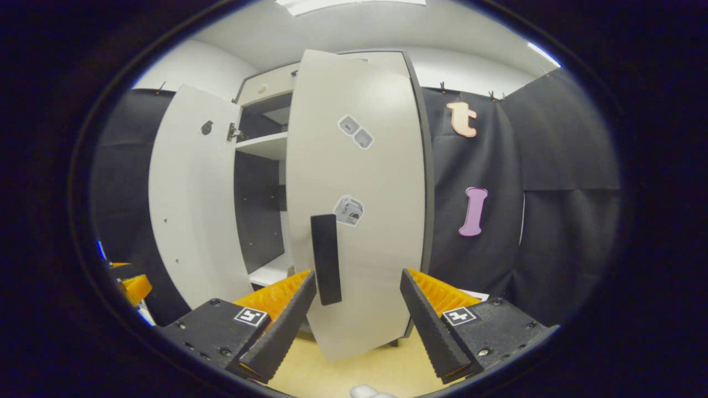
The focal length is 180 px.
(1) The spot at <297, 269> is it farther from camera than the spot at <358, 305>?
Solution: Nope
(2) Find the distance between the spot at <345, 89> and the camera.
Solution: 11.3 inches
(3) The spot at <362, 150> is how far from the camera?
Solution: 11.8 inches
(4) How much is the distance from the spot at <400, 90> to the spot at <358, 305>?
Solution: 21.6 inches
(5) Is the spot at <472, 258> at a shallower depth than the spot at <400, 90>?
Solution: Nope
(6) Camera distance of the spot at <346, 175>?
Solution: 11.7 inches
